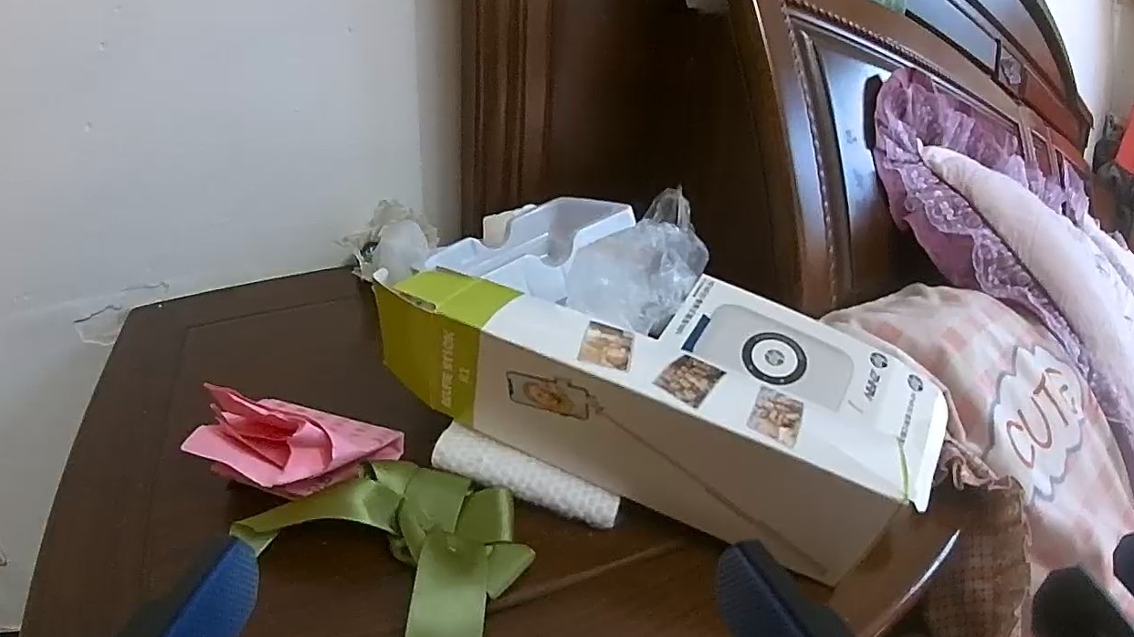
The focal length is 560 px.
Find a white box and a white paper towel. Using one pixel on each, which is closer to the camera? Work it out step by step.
White box: at (752, 422), depth ≈ 17.8 cm
White paper towel: at (463, 451), depth ≈ 23.1 cm
Comparison: 17.8 < 23.1
Closer: white box
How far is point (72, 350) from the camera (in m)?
0.386
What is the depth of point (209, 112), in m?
0.340
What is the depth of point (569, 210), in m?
0.343
